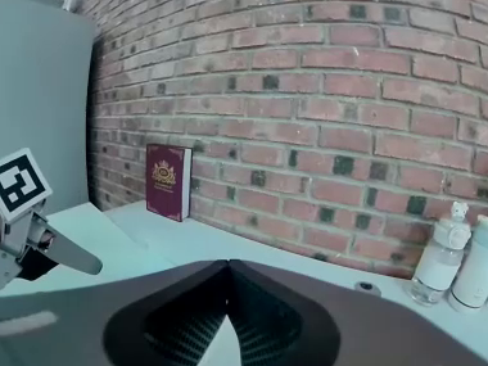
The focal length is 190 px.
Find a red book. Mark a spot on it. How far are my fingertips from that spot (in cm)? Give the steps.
Where the fingertips would meet: pixel (217, 256), depth ≈ 10.7 cm
Red book: pixel (167, 162), depth ≈ 54.2 cm
Ahead = object depth - fingertip depth = 54.2 - 10.7 = 43.5 cm
Right of the fingertips ≈ -17.0 cm
Down from the fingertips ≈ -6.1 cm
Distance = sqrt(ahead^2 + right^2 + down^2) = sqrt(43.5^2 + (-17.0)^2 + (-6.1)^2) = 47.1 cm
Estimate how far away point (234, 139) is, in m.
0.491
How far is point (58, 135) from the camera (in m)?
0.640
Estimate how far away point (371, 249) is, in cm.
36.0
